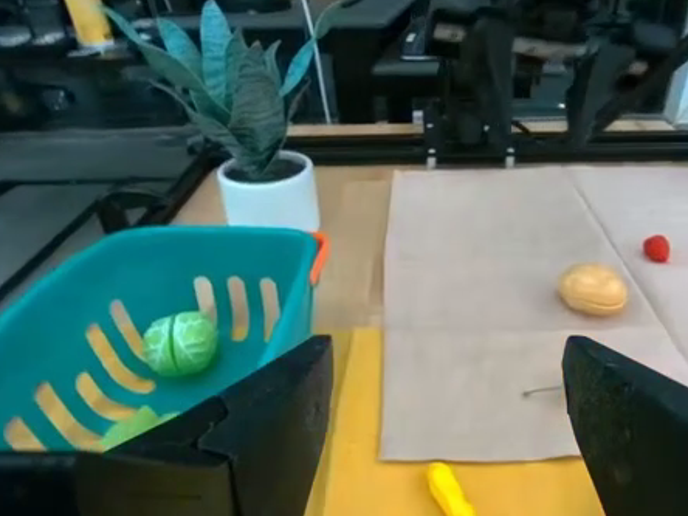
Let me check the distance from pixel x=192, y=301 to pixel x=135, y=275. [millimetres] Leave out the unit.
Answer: 47
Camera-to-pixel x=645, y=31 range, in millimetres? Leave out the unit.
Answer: 357
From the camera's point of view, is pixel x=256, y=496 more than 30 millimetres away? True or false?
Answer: true
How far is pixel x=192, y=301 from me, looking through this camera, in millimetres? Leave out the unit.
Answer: 413
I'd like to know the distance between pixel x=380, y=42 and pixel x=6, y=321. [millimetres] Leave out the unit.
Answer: 806
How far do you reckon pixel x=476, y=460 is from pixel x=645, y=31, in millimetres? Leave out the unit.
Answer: 337
